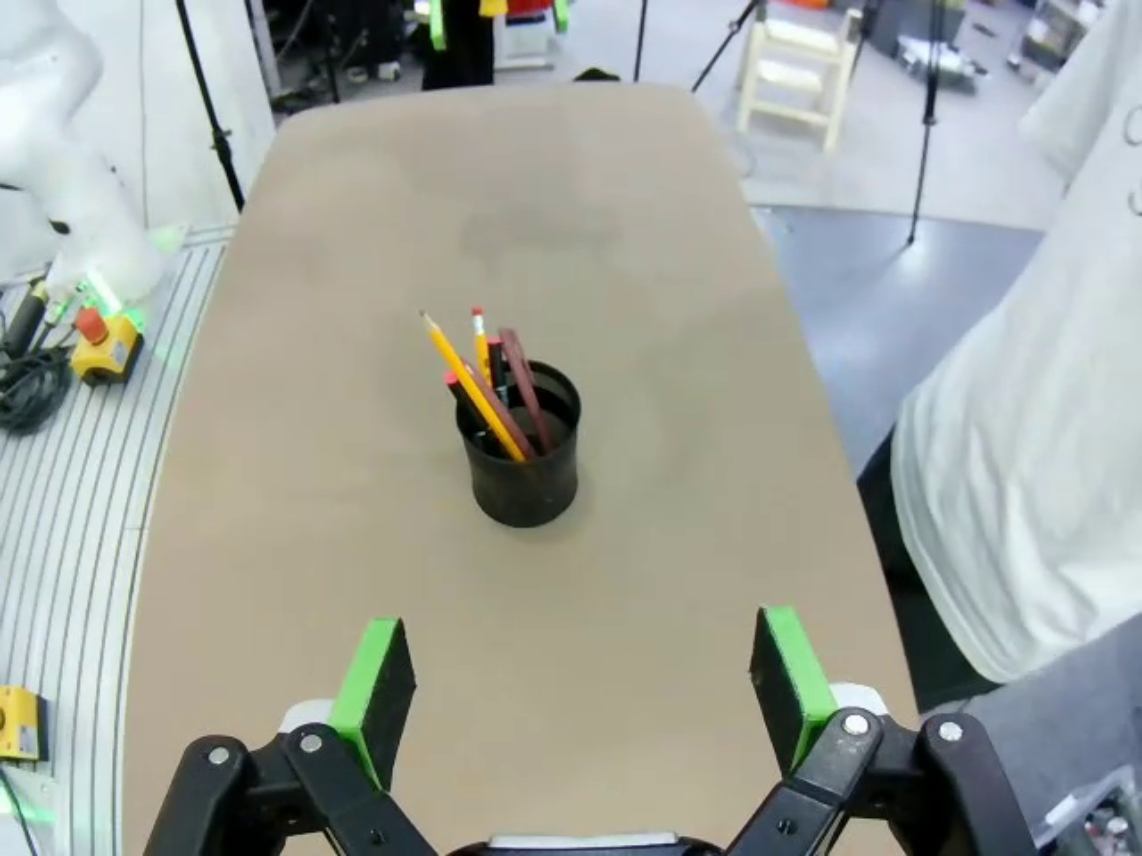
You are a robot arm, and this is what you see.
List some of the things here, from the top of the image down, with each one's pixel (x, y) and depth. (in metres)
black tripod: [220, 136]; 0.951 m
black pencil: [496, 355]; 0.426 m
yellow pencil: [452, 359]; 0.391 m
coiled black cable: [33, 386]; 0.704 m
black pencil cup: [532, 493]; 0.437 m

